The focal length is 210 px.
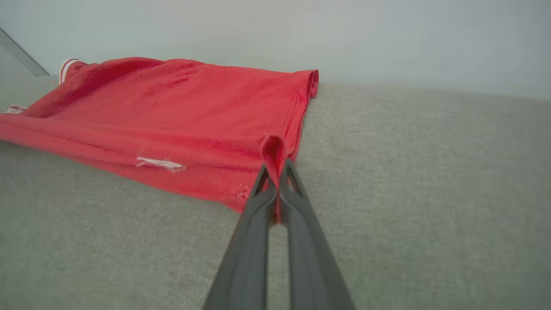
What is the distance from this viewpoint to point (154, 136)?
0.666 ft

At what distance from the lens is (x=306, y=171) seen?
7.44 inches

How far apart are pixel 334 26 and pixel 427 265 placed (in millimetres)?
359

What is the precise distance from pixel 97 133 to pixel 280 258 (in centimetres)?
21.9

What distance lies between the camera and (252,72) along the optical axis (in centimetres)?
30.5

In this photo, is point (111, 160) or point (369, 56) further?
point (369, 56)

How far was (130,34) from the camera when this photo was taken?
45.4 centimetres

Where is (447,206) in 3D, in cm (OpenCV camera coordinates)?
(13.3, 4.2, 15.9)

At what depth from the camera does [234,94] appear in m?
0.279

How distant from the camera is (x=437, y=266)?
0.442 feet

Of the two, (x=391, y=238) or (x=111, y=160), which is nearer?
(x=391, y=238)

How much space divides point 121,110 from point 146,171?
139 millimetres

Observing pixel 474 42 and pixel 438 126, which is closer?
pixel 438 126

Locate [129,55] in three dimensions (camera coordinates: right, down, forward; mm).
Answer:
(-353, -236, 501)

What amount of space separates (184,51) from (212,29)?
95mm

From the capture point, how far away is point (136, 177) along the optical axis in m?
0.195

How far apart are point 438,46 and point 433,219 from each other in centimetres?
32.6

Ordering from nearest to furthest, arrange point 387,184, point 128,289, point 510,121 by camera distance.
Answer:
point 128,289 → point 387,184 → point 510,121

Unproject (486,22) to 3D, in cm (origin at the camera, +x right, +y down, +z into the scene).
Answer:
(31.3, -19.4, 29.3)

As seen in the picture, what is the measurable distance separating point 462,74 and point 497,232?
337mm

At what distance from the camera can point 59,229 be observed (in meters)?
0.174

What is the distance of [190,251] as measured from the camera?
153 mm

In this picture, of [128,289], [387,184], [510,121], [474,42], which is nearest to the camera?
[128,289]
